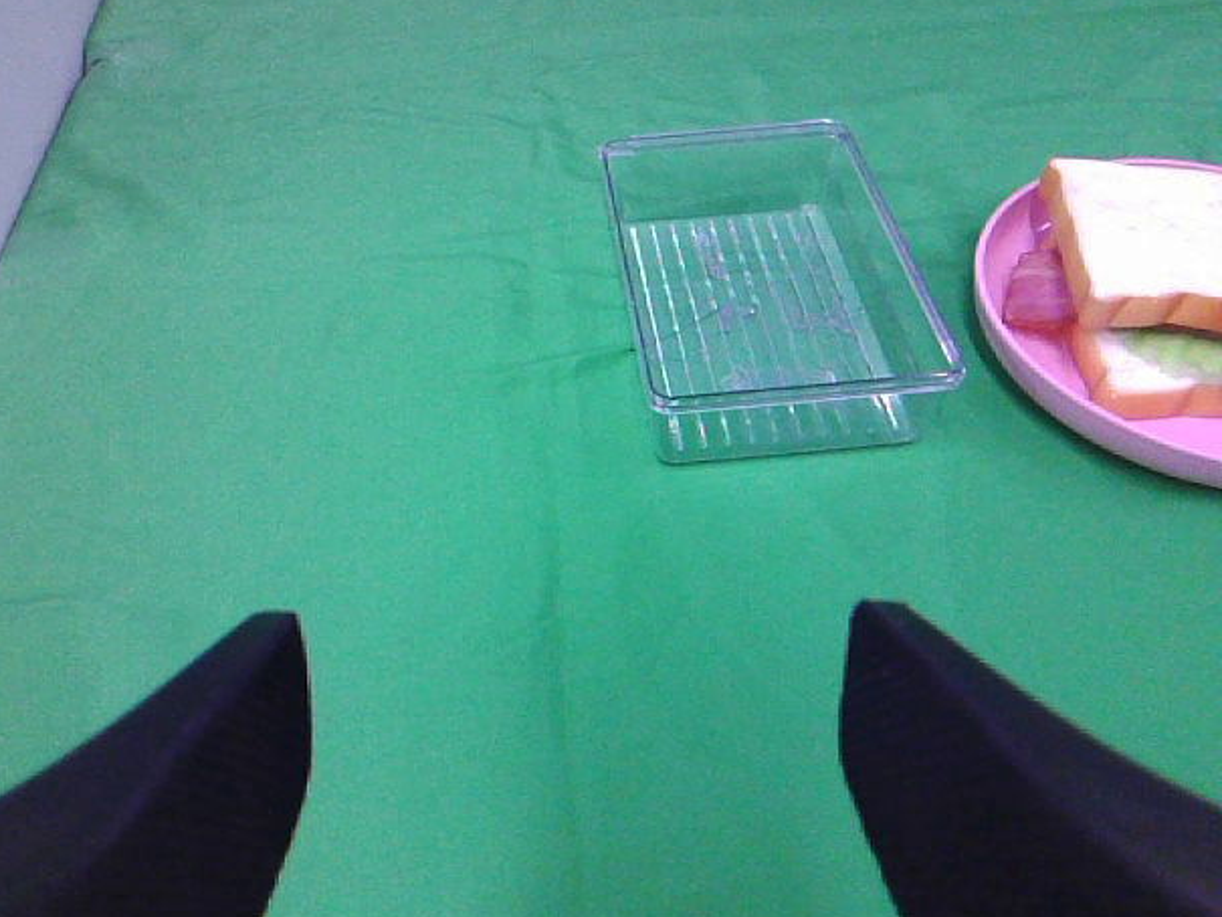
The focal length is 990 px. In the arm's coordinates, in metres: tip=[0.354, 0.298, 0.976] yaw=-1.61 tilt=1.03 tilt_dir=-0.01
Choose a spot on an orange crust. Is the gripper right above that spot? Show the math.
Orange crust: at (1188, 308)
Going straight down, the gripper lands: below the image
Offset right in the image ≈ 0.265 m
Offset up in the image ≈ 0.258 m
Image right, in the arm's axes = (cos(yaw), sin(yaw)) = (cos(-1.61), sin(-1.61)) = (-0.039, -0.999)
Image up, in the arm's axes = (-sin(yaw), cos(yaw)) = (0.999, -0.039)
Move = offset right · image right + offset up · image up = 0.265 · (-0.039, -0.999) + 0.258 · (0.999, -0.039) = (0.247, -0.275) m
Goal = tip + move = (0.354, 0.298) + (0.247, -0.275) = (0.601, 0.023) m
Distance to move = √(0.247² + (-0.275)²) = 0.370 m
Lined up (within 0.02 m)? 0.370 ≥ 0.02, so no
